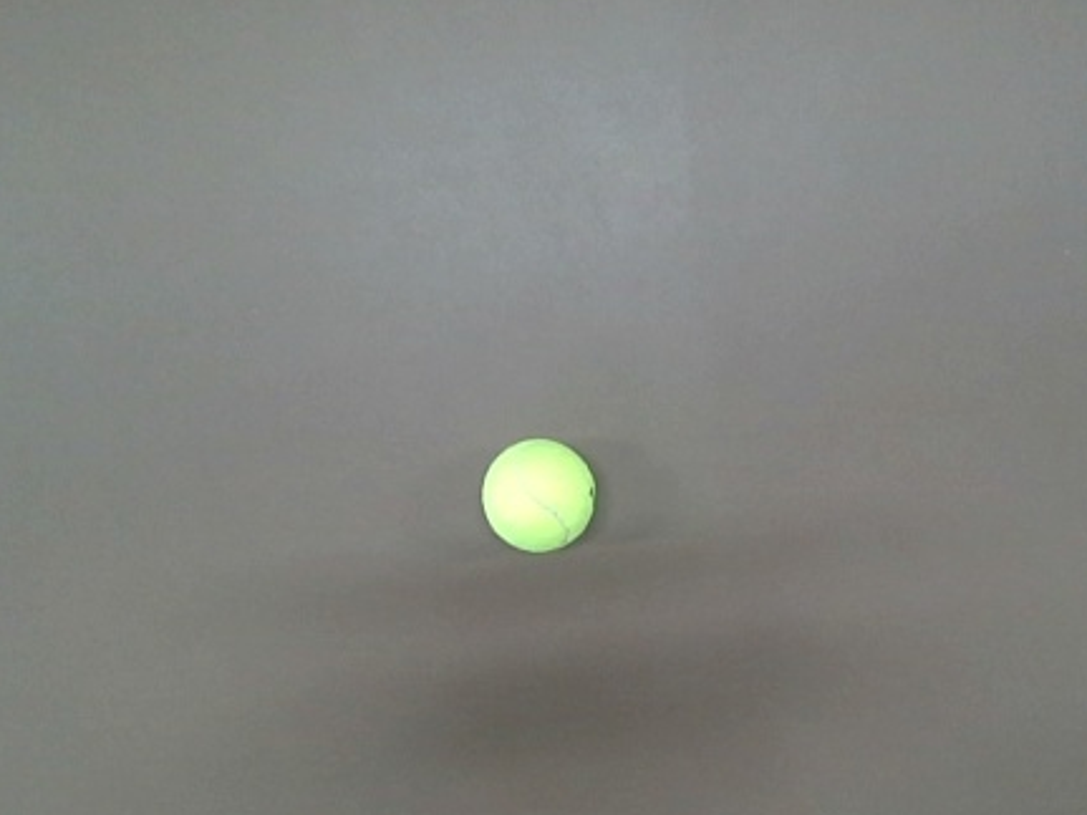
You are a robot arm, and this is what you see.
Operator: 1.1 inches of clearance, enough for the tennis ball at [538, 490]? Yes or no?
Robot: No
